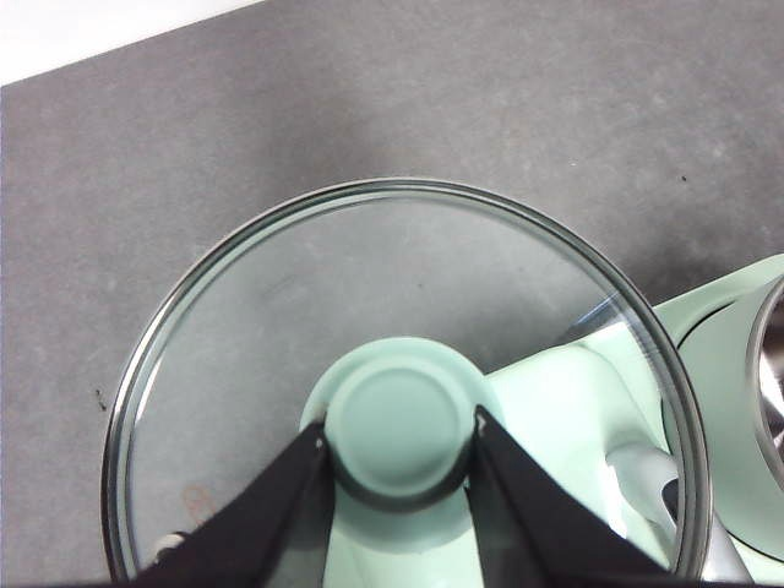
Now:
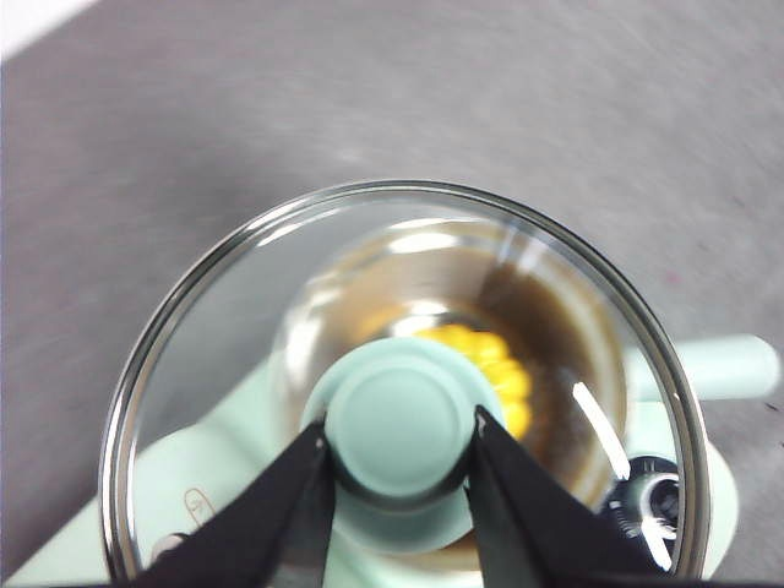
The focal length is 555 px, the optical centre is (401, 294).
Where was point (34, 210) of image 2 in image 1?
[419, 100]
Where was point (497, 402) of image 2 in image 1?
moved
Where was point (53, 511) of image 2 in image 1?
hidden
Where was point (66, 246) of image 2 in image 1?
[440, 143]
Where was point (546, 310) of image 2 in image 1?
out of view
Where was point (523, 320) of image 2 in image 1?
out of view
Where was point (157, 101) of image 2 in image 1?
[550, 38]
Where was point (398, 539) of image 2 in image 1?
moved
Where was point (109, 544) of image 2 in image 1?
moved
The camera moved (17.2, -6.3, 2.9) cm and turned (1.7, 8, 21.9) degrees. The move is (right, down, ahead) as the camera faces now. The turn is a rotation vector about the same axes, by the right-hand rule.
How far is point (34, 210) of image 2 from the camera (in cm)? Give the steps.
Match in image 1: (419, 100)
Lens distortion: small
With the camera's turn undone = (419, 100) rotated by (-1.7, -8, -21.9) degrees = (272, 137)
Disparity in x = 272 − 34 = 238 px
Pixels from centre = 272 − 401 = -129 px
Depth = (focal length × move right − pixels from centre × move ahead) ÷ disparity = (555 × 17.2 − (-129) × 2.9) ÷ 238 = (9546 − (-374.1)) ÷ 238 = 9920.1 ÷ 238 = 41.7 cm
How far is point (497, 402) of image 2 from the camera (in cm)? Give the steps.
Match in image 1: it moved, so can't triangulate
Depth by eye ≈ 12.5 cm
